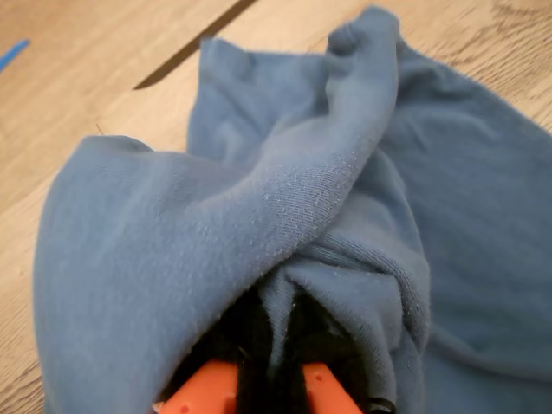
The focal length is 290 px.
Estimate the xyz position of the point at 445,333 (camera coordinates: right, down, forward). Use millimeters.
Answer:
(99, 74, 182)

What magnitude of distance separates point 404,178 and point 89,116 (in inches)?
10.67

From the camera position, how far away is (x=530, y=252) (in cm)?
18.8

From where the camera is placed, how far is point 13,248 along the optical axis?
0.24m

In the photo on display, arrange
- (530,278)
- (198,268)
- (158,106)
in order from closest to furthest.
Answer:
(198,268) < (530,278) < (158,106)

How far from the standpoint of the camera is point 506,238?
7.58 inches

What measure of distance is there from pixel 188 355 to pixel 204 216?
45mm

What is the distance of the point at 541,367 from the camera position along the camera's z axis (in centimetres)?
17.0

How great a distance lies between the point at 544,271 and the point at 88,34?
0.42 m

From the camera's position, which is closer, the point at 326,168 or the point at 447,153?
the point at 326,168

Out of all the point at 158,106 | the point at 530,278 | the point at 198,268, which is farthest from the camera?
the point at 158,106

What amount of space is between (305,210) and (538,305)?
167 mm

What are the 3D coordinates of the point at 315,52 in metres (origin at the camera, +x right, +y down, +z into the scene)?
(0.032, -0.126, 0.245)

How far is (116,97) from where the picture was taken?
0.26 meters

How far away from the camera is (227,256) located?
0.321 ft

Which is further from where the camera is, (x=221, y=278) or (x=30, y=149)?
(x=30, y=149)

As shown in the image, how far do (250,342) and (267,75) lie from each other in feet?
0.66

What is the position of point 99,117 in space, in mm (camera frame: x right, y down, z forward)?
(-162, -82, 258)

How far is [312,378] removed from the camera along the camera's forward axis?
0.258 feet

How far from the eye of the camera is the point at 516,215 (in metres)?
0.20

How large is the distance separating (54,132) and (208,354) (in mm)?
282

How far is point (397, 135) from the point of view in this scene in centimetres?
21.0

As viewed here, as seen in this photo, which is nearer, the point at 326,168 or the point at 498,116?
the point at 326,168
